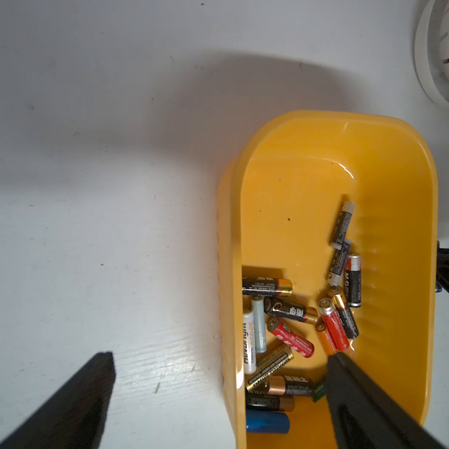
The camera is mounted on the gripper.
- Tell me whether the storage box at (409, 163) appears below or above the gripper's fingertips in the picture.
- Above
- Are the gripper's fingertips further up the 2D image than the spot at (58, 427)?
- Yes
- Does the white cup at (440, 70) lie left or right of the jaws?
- Right
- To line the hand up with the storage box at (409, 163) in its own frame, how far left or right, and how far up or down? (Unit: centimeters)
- 14.2 centimeters right / 3.8 centimeters up
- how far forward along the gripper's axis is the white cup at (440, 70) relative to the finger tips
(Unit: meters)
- 0.212 meters
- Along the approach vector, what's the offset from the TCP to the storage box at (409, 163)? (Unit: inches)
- 4.9 inches
